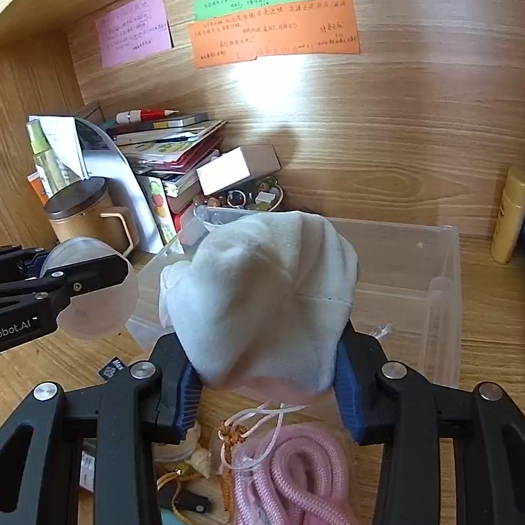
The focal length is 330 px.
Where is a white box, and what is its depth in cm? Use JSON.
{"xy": [244, 163], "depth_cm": 35.2}
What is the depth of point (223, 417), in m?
0.227
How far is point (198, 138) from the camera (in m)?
0.367
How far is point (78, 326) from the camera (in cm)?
17.5
